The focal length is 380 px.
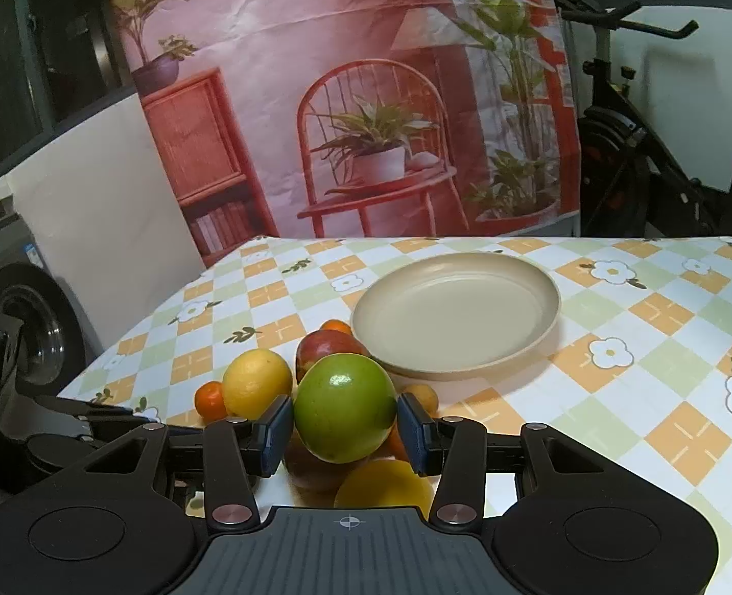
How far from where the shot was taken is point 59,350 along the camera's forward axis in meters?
0.964

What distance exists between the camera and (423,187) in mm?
1029

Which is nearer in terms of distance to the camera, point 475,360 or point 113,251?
point 475,360

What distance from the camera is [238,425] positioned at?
0.095 metres

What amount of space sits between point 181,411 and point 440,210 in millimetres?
915

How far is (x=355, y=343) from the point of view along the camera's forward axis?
29.3 centimetres

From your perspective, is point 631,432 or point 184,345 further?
point 184,345

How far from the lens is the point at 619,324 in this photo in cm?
29.3

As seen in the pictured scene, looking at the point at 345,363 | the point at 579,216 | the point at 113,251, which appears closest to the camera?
the point at 345,363

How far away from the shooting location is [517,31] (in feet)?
2.892

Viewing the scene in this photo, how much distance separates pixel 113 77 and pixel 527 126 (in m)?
1.656

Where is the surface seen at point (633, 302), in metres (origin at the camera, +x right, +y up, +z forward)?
(0.267, -0.002, 0.312)

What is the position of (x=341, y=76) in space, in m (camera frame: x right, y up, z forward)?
(-0.054, 0.552, 0.840)

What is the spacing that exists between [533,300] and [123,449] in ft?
1.158

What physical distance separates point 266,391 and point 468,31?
3.511 ft

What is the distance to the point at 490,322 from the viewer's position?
342mm

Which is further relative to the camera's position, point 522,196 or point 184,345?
point 522,196

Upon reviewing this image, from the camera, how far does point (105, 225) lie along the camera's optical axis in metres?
1.070

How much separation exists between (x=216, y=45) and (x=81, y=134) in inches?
24.50

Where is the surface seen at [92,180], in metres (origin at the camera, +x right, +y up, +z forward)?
(-0.907, 0.407, 0.995)

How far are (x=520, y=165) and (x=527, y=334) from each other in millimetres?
950

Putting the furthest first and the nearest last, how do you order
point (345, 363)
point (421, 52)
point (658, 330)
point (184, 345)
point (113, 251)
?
point (113, 251) → point (421, 52) → point (184, 345) → point (658, 330) → point (345, 363)

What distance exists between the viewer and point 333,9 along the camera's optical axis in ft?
2.471
